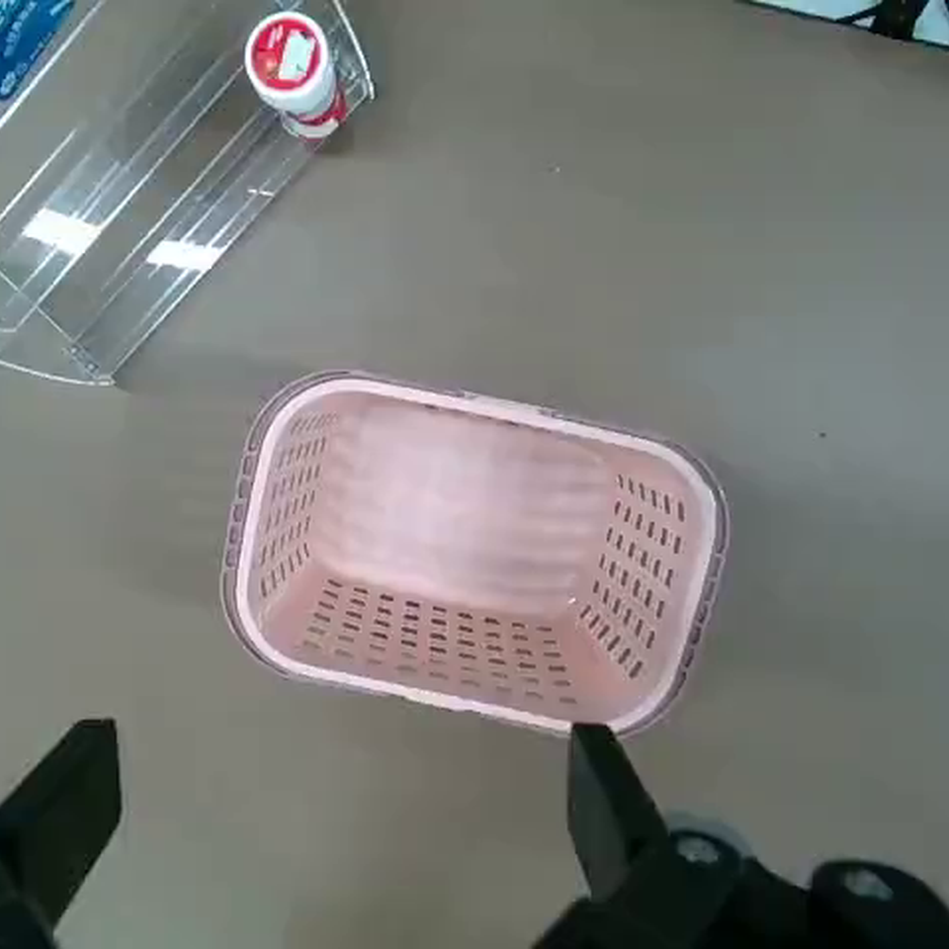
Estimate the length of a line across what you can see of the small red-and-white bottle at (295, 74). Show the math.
True span ≈ 5.6 cm
Edges: (249, 80), (336, 70)
Apparent span = √((336 − 249)² + (80 − 70)²) = 88 px
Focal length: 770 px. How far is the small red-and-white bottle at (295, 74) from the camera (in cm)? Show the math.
Distance = focal length × true span ÷ apparent span = 770 × 5.6 ÷ 88 = 49.0 cm
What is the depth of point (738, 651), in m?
0.655
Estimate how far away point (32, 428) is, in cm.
65.1
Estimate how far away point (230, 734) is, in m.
0.688
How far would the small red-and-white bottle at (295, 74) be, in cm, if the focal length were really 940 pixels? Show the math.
Distance = focal length × true span ÷ apparent span = 940 × 5.6 ÷ 88 = 59.8 cm
